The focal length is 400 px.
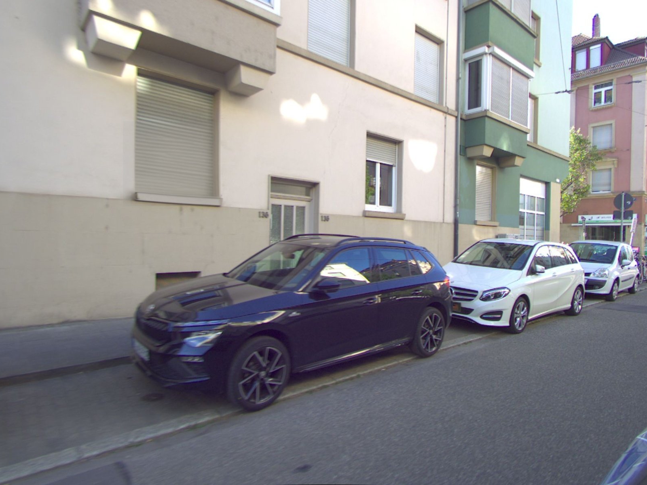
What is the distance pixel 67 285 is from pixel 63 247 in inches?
20.8

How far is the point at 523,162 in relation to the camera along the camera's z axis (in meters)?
15.7

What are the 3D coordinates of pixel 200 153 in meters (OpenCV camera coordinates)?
(-2.36, -1.65, 7.74)

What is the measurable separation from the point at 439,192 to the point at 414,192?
1.22m

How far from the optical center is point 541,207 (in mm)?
17305

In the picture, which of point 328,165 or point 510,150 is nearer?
point 328,165

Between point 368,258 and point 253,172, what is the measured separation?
4.06 m

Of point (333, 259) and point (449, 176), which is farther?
point (449, 176)

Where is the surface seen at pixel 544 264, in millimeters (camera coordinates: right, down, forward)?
(4011, 381, 7235)

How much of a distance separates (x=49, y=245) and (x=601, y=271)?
490 inches

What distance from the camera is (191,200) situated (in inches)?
279

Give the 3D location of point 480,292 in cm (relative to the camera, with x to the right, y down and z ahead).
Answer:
(261, 80, 666)

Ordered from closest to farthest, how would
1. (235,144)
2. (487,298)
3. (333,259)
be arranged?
1. (333,259)
2. (487,298)
3. (235,144)

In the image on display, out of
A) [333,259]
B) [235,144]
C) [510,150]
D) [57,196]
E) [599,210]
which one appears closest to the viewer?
[333,259]

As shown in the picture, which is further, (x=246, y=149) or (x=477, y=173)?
(x=477, y=173)

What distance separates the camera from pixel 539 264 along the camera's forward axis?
7210mm

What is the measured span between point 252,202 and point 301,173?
1391mm

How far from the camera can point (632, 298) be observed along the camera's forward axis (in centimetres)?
1062

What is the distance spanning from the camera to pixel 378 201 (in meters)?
11.7

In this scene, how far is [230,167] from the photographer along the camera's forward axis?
7695 millimetres

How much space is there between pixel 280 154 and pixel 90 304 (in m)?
4.38

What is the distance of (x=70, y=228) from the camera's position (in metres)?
6.01

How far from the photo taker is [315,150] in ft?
29.6
